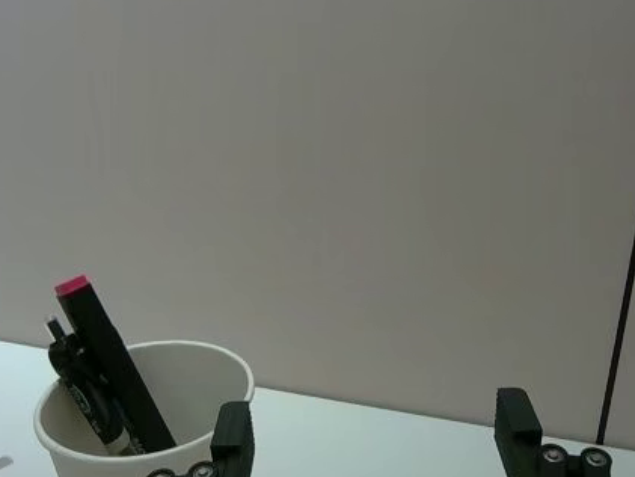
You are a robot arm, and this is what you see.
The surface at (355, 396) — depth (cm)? 45.3
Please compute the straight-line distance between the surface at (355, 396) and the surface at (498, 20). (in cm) 28.4
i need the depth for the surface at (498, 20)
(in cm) 31.8
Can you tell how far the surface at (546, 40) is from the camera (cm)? 31.3
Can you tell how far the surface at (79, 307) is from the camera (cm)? 27.7
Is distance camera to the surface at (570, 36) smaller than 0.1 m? no
